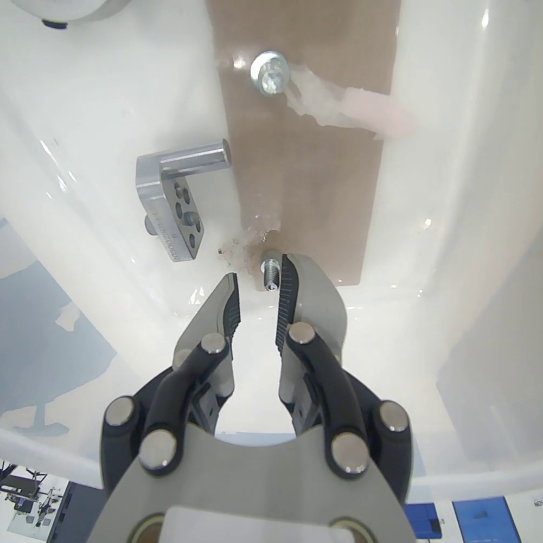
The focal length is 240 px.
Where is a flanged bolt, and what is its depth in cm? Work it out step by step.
Position in the image: (270, 72)
Edges: (251, 78), (288, 68)
Apparent size = √((288 − 251)² + (78 − 68)²) = 38 px
True size ≈ 1.4 cm
Depth = focal length × true size / apparent size = 240 × 1.4 / 38 = 8.8 cm
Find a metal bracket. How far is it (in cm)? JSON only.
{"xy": [170, 217], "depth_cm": 9.9}
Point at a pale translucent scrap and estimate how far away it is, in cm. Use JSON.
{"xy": [363, 110], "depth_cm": 9.6}
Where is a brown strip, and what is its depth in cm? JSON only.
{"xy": [312, 190], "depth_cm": 11.7}
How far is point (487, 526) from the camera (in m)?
2.510
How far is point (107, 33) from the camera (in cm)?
7.9
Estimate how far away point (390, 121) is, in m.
0.099
